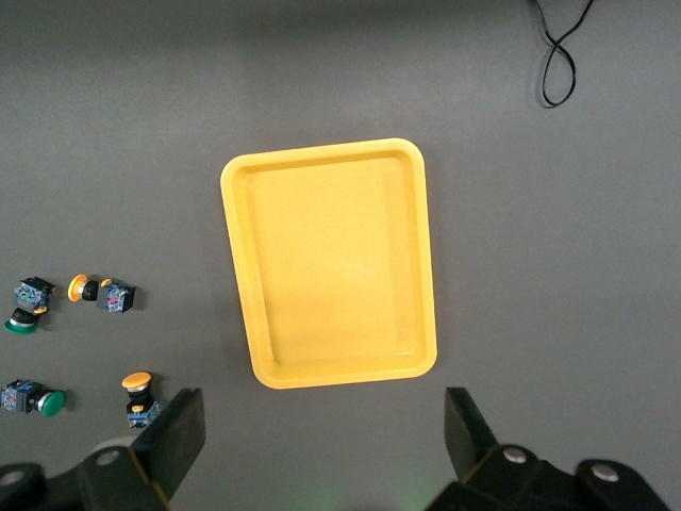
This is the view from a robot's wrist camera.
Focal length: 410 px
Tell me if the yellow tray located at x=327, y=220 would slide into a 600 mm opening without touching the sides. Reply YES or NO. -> YES
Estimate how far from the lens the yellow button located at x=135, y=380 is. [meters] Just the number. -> 0.614
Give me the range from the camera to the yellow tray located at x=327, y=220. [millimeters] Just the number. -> 572
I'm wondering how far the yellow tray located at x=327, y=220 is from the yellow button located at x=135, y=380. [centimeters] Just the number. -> 37.6
